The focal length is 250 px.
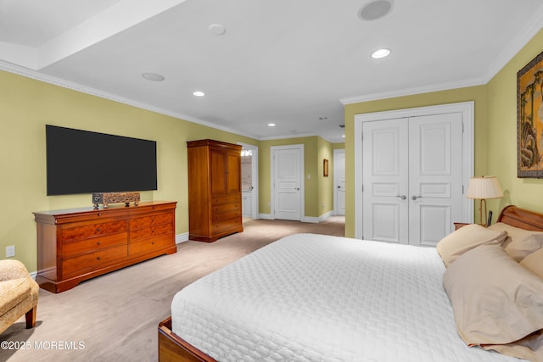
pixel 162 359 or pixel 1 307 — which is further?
pixel 1 307

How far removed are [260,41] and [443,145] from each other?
2.89 m

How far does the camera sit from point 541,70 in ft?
6.40

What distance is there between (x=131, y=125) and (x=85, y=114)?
65 centimetres

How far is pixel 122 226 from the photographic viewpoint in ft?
10.6

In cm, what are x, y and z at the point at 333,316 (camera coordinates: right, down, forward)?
(26, 57, 106)

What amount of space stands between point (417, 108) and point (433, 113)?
0.70 feet

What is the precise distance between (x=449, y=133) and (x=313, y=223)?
13.1 feet

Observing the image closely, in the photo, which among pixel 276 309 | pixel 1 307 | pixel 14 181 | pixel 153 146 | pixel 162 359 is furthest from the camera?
pixel 153 146

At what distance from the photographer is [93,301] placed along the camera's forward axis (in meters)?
2.42

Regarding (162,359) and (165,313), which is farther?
(165,313)

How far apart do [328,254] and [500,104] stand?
9.01 ft

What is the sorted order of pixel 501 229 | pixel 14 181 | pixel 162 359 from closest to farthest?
1. pixel 162 359
2. pixel 501 229
3. pixel 14 181

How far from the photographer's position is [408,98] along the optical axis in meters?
3.66

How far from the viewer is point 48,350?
5.73ft

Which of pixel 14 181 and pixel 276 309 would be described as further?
pixel 14 181

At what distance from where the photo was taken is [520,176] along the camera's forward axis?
2.29 metres

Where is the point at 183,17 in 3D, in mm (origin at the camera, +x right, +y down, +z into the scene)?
(-687, -1280, 1951)

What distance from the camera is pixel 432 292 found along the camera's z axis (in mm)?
1289

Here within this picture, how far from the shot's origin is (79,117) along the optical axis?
3.30m

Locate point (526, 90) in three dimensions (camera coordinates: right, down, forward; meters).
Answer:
(2.22, -0.79, 2.17)

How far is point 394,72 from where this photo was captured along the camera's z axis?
303 centimetres

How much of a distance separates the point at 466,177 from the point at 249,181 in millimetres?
5715
